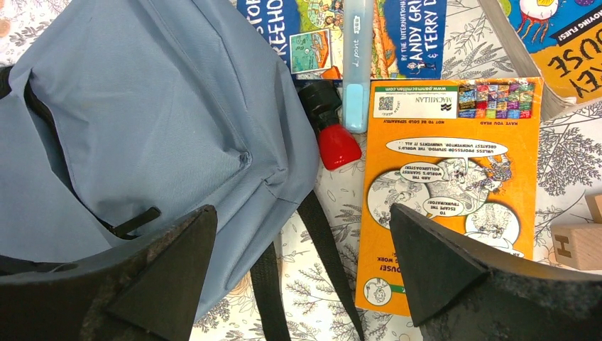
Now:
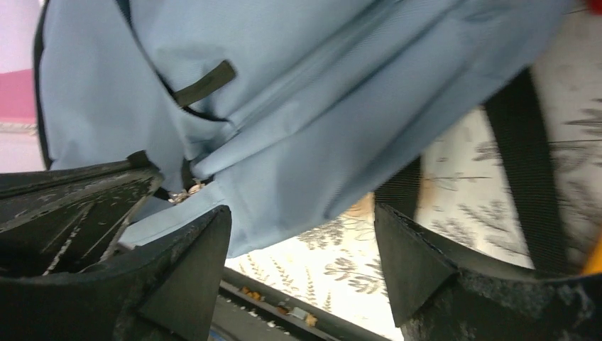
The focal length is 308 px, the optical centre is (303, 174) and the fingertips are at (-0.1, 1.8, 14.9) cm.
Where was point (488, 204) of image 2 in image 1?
[312, 266]
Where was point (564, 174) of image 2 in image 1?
[341, 242]
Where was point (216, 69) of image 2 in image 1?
[146, 212]
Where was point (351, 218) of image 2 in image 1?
[234, 296]
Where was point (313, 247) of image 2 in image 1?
[207, 329]
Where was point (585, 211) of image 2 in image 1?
[353, 260]
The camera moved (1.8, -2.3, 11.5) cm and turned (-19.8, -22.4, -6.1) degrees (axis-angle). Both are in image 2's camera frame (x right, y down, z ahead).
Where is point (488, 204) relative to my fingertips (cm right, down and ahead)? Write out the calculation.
In image 1: (312, 266)
Lens distortion: small
Without the rotation = (312, 266) rotated by (19.8, 22.4, 6.1) degrees = (433, 166)
Shift in x = 433 - 488 = -55 px
Pixels from centre = 433 - 303 = 130 px
Depth = (focal length × move right - pixels from centre × move ahead) / shift = (308 × 1.8 - 130 × 11.5) / (-55) = (554.4 - 1495) / (-55) = -940.6 / (-55) = 17.1 cm
Right of the camera = (x - centre x) × depth / focal length = (488 - 303) × 17.1 / 308 = 10.3 cm
Down from the camera = (y - centre y) × depth / focal length = (204 - 174) × 17.1 / 308 = 1.7 cm
From the fingertips = (right, down, depth) - fingertips = (10.3, 1.7, 17.1) - (-0.1, 1.8, 14.9) = (10.4, -0.1, 2.2) cm
Between the fingers? no
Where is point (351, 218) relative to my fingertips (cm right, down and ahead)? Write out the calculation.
In image 1: (234, 296)
Lens distortion: small
Without the rotation = (234, 296) rotated by (19.8, 22.4, 6.1) degrees = (351, 181)
Shift in y = 181 - 218 = -37 px
Pixels from centre = 181 - 174 = 7 px
Depth = (focal length × move down - pixels from centre × move ahead) / shift = (308 × (-2.3) - 7 × 11.5) / (-37) = (-708.4 - 80.5) / (-37) = -788.9 / (-37) = 21.3 cm
Right of the camera = (x - centre x) × depth / focal length = (351 - 303) × 21.3 / 308 = 3.3 cm
Down from the camera = (y - centre y) × depth / focal length = (218 - 174) × 21.3 / 308 = 3.0 cm
From the fingertips = (right, down, depth) - fingertips = (3.3, 3.0, 21.3) - (-0.1, 1.8, 14.9) = (3.4, 1.2, 6.4) cm
Between the fingers? no
